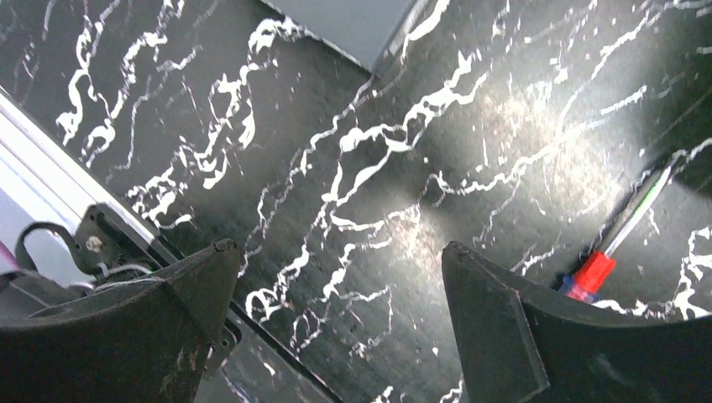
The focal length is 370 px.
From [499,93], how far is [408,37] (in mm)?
73

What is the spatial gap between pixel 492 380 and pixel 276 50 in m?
0.266

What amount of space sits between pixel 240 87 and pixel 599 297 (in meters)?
0.309

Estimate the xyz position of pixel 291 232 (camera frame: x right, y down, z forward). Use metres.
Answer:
(-0.054, 0.023, 0.305)

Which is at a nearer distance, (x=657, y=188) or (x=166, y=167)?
(x=657, y=188)

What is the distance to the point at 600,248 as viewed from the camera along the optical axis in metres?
0.244

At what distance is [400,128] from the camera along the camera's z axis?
0.872 ft

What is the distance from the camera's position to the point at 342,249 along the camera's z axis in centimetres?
29.5

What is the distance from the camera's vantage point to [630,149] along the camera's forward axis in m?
0.230

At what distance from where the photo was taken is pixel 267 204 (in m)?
0.306

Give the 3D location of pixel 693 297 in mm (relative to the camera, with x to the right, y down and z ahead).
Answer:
(220, 60, 236)

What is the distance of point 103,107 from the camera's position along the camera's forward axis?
1.089 feet

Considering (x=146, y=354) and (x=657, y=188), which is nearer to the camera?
(x=146, y=354)

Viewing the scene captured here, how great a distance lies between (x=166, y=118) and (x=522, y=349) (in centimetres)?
33.0

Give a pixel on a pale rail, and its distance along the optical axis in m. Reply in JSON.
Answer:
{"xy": [29, 154], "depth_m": 0.369}

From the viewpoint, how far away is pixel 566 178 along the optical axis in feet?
0.796

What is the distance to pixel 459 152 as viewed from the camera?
0.845 feet

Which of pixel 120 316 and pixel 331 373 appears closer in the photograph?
pixel 120 316
